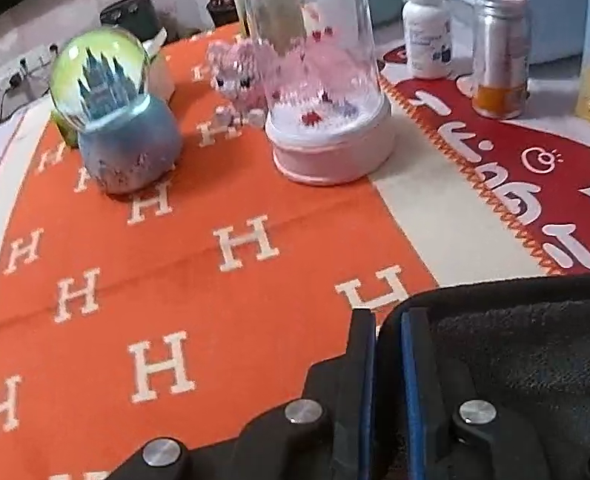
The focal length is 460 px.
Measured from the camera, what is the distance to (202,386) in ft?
0.872

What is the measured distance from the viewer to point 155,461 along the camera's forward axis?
6.9cm

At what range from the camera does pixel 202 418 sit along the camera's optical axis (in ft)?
0.823

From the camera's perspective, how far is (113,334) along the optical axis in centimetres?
31.0

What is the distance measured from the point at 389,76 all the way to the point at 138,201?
299 mm

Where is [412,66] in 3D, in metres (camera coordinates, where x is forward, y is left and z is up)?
(0.458, -0.123, 0.188)

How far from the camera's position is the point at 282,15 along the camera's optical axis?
0.965 feet

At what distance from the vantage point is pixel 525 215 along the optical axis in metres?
0.298

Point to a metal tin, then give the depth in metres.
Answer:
[501, 55], 0.338 metres

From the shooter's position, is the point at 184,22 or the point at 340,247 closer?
the point at 340,247

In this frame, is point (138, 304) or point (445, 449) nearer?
point (445, 449)

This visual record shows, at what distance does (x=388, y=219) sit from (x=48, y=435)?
0.291 m

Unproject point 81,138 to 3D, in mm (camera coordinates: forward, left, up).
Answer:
(390, 204, 90)

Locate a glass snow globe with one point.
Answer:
(115, 107)

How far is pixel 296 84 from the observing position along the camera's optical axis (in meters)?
0.336

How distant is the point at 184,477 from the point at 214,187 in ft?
1.133

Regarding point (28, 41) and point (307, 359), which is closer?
point (307, 359)

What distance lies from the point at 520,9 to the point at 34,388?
0.488 meters

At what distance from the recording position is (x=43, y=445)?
10.04 inches
